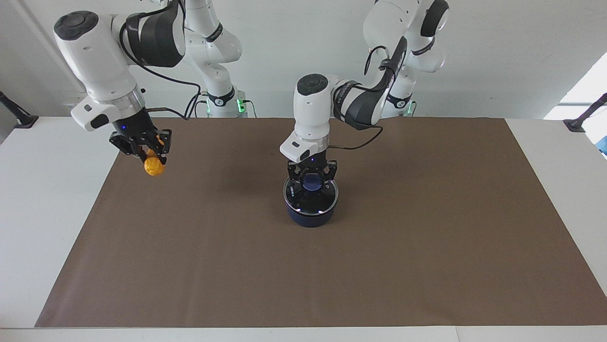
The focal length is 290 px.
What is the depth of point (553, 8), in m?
1.520
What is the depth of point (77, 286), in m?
0.827
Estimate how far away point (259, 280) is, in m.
0.845
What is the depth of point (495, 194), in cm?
102.6
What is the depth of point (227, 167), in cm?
108.3
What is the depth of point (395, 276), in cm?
85.7
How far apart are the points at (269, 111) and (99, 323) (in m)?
1.553
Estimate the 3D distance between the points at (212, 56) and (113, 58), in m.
0.654
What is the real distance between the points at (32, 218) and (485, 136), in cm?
166.8
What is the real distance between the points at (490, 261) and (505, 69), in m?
1.466
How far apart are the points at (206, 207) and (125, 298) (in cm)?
33.3
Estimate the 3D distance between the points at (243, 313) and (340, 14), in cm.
145.7
